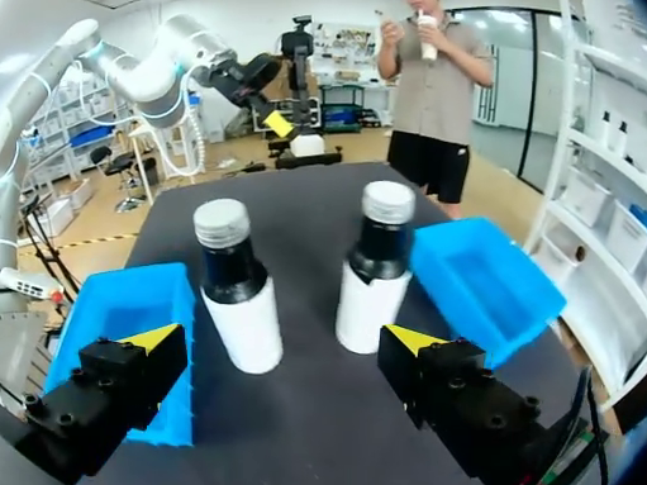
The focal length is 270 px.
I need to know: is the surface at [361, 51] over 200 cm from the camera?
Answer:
yes
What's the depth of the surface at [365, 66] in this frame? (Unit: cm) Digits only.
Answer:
388.7
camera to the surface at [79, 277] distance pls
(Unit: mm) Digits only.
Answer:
1278
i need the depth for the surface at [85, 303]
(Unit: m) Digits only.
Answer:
0.251
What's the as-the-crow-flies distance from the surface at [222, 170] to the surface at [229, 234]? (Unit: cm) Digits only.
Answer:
279.2
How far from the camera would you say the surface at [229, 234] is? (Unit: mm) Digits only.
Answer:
176
